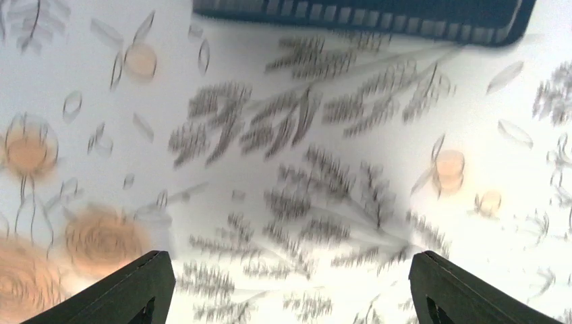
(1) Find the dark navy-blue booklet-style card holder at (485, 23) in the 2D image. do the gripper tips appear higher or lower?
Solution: lower
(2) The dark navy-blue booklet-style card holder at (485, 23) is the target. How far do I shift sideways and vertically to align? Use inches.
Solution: right 2.1; up 2.8
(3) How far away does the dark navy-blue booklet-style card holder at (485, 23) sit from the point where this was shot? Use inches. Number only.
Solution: 3.1
